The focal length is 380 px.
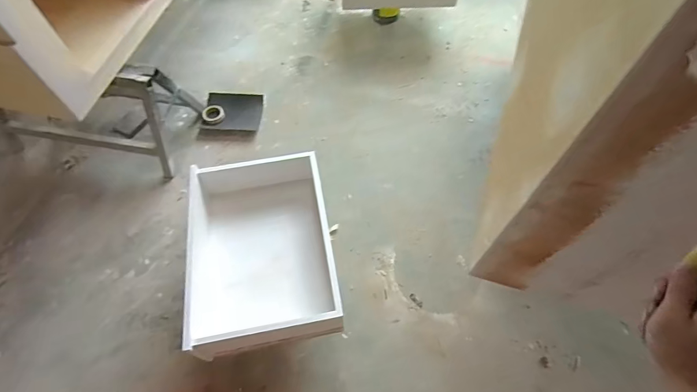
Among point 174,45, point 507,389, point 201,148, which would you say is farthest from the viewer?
point 174,45

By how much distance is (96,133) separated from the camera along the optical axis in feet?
5.75

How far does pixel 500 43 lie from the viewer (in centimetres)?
206.8

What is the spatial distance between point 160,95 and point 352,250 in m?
0.97

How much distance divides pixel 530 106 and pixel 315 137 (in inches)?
46.10

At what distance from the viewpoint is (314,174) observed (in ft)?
4.15

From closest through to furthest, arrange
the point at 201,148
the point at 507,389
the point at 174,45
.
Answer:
the point at 507,389
the point at 201,148
the point at 174,45

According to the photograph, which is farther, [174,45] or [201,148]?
[174,45]

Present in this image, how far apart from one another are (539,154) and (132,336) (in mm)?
1418

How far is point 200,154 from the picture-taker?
174.8 centimetres

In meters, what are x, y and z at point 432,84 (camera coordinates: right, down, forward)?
(0.455, -0.605, 2.032)

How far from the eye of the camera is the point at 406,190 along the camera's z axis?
5.308 feet

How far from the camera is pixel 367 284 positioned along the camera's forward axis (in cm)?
143.0

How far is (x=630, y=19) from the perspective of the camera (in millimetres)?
397

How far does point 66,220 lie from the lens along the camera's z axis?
5.032 ft

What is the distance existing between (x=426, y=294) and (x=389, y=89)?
1.26 metres

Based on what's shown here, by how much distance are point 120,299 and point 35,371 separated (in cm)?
33.0

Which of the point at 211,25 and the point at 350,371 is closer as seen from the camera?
the point at 350,371

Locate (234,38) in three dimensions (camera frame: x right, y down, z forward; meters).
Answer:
(-0.640, -0.883, 2.105)

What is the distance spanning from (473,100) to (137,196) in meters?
1.64

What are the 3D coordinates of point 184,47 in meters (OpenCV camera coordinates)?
(-0.884, -0.800, 2.026)

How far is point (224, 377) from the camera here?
4.042 feet

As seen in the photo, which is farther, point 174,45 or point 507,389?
point 174,45
